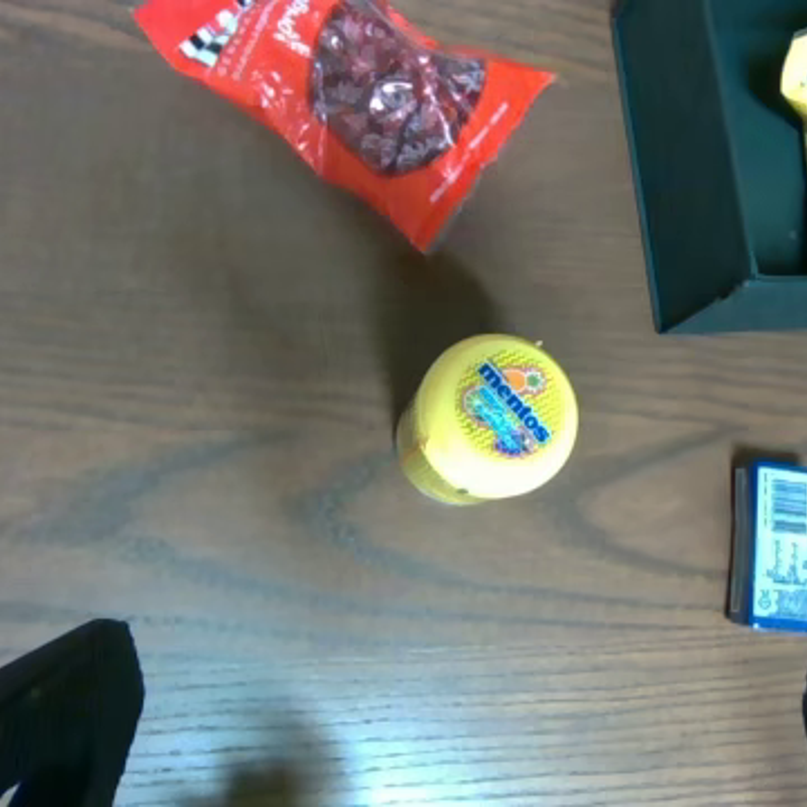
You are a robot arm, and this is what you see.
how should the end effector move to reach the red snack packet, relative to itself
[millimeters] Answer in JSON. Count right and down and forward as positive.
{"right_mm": -32, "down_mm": -47, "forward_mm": 281}
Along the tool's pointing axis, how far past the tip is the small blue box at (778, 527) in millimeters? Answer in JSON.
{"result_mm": 205}
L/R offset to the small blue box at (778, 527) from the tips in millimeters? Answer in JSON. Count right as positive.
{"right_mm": 144}
